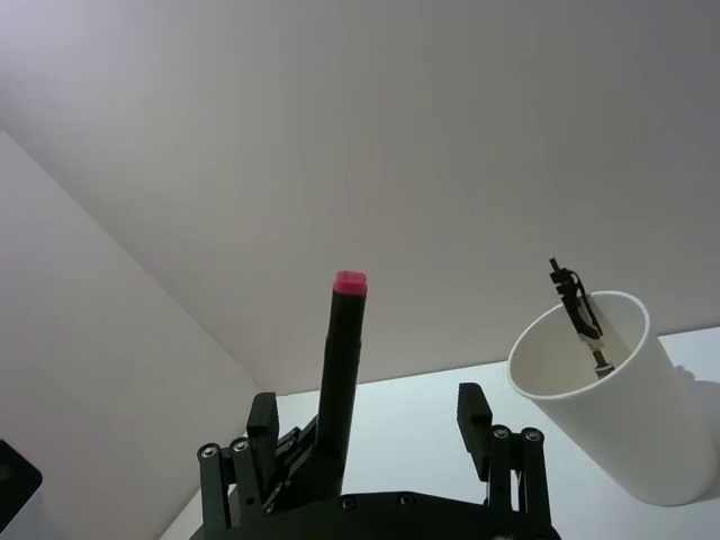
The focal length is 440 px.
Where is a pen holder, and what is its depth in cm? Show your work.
Location: (633, 421)
Opposite edges: (581, 447), (665, 354)
Span in the image = √((665 - 581)² + (447 - 354)²) = 125 px
Actual span ≈ 7.0 cm
Depth = focal length · actual span / span in the image = 440 · 7.0 / 125 = 24.6 cm
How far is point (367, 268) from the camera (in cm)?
51.3
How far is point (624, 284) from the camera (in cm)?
36.1
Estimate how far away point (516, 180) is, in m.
0.348
